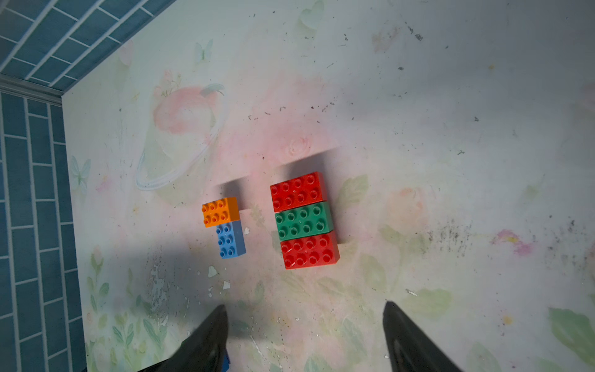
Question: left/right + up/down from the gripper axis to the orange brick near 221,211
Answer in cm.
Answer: Left by 11.3 cm; down by 6.6 cm.

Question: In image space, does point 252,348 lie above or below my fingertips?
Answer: Below.

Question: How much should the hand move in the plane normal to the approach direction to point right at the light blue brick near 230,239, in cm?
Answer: Left by 10.3 cm; down by 10.5 cm.

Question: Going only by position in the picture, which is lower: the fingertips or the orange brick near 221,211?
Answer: The fingertips.

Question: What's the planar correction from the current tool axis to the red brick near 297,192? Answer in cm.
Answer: Left by 0.5 cm; down by 2.1 cm.

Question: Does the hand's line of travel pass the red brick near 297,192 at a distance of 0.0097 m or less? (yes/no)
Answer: No.

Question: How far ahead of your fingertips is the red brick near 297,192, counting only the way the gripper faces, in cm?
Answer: Approx. 15.7 cm.

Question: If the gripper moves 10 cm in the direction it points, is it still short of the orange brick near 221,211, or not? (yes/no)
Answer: Yes.

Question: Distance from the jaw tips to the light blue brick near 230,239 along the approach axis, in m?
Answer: Approx. 0.180 m.

